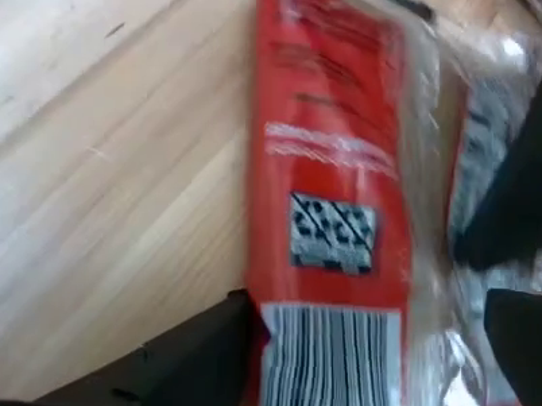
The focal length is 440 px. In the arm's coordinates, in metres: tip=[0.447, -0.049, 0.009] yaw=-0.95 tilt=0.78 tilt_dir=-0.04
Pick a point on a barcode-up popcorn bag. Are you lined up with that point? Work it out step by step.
Barcode-up popcorn bag: pixel (328, 244)
Going straight down, the gripper lands at: (365, 313)
Error right in the image ≈ -0.013 m
Error up in the image ≈ 0.016 m
Image right, in the arm's axes = (cos(yaw), sin(yaw)) = (cos(-0.95), sin(-0.95)) = (0.582, -0.813)
Image up, in the arm's axes = (-sin(yaw), cos(yaw)) = (0.813, 0.582)
Move = error right * image right + error up * image up = -0.013 * (0.582, -0.813) + 0.016 * (0.813, 0.582) = (0.005, 0.020) m
Target = tip + move = (0.447, -0.049) + (0.005, 0.020) = (0.452, -0.029) m
Distance to move = sqrt(0.005^2 + 0.020^2) = 0.021 m
Lined up (within 0.02 m)? 0.021 >= 0.02, so no
